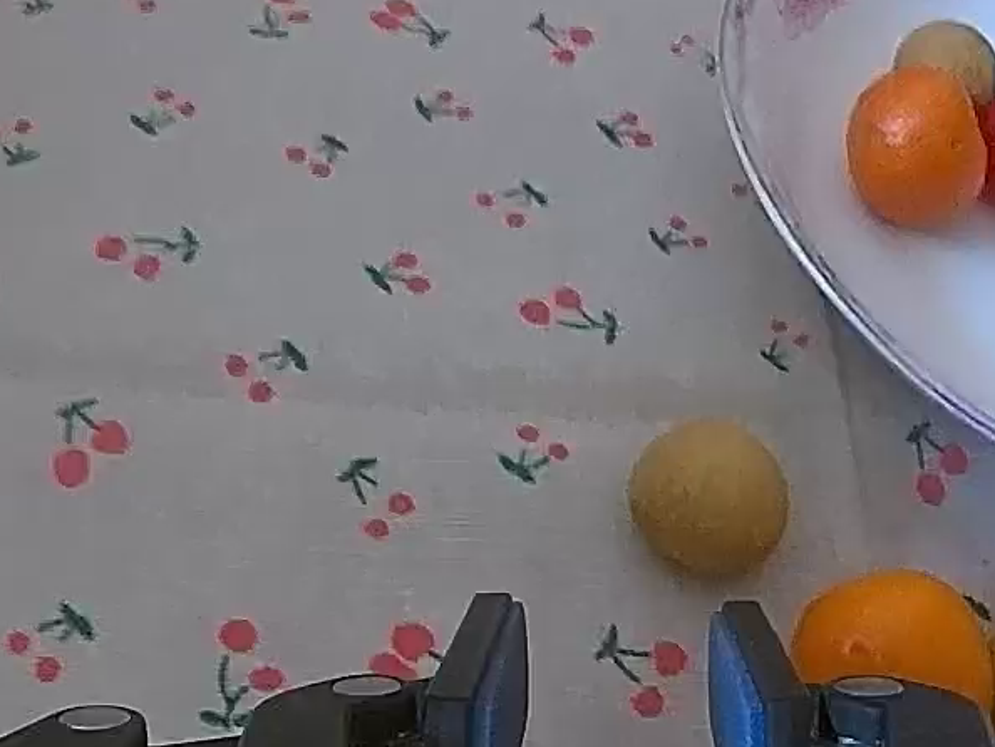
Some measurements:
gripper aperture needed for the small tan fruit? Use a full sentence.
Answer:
A grasp on the small tan fruit requires a jaw opening of about 2.9 cm.
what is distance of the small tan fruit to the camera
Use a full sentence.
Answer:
Relative to the camera, the small tan fruit sits at a depth of 21.2 cm.
